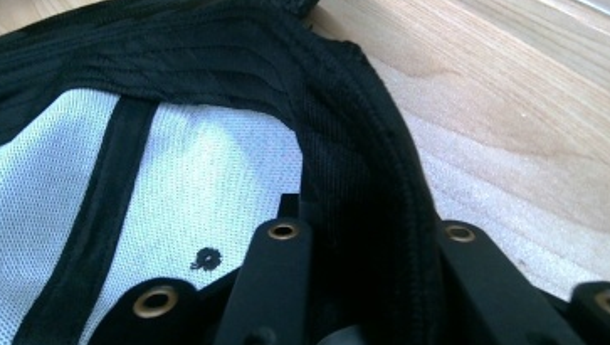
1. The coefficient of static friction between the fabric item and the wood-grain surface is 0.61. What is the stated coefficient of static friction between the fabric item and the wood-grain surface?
The stated coefficient of static friction is 0.61.
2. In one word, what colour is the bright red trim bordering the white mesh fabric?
Black
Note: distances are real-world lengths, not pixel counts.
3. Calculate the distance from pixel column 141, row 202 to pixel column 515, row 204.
11.9 centimetres
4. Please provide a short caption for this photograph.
A gripper holds the edge of a fabric item with mesh panels above a wood-grain surface.
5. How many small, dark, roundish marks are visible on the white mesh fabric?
There is one such mark on the white mesh fabric.
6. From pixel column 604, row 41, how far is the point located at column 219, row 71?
14.5 centimetres
